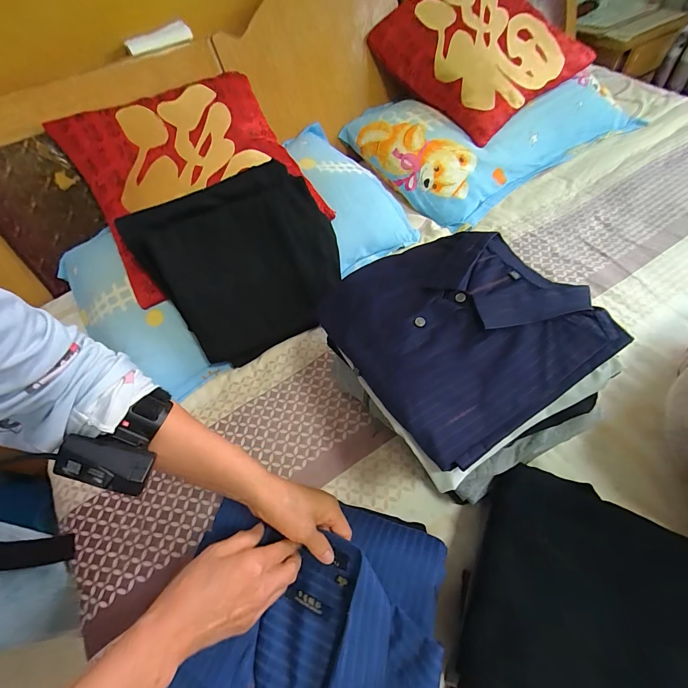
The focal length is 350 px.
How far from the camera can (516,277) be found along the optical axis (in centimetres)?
43.9

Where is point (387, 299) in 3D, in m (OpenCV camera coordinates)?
(0.055, -0.057, 0.445)

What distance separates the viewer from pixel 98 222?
29.97 inches

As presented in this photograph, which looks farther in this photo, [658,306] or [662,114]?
[662,114]

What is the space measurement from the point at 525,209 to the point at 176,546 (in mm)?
985

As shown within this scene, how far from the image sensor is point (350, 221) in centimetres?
78.1

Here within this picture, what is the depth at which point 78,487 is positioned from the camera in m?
0.55

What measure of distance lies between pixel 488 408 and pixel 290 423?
0.34 meters

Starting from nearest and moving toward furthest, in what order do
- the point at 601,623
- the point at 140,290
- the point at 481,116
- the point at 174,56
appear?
the point at 601,623 < the point at 140,290 < the point at 174,56 < the point at 481,116

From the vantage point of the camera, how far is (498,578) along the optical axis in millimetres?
379

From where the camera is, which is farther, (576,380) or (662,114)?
(662,114)

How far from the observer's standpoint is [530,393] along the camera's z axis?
34.8cm

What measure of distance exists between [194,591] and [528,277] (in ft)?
1.60

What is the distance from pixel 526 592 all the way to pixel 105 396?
0.46m

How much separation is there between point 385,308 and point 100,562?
0.53 m

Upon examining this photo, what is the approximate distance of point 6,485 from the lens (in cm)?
100.5

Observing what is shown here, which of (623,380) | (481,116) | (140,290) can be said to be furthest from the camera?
(481,116)

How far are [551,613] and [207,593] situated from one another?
33.4 centimetres

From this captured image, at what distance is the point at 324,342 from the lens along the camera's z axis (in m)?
0.66

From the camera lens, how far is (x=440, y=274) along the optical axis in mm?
440

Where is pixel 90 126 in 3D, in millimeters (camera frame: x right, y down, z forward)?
(-494, -424, 680)

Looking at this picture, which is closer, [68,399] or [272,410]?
[68,399]

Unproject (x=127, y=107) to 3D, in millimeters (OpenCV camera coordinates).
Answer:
(-434, -475, 698)
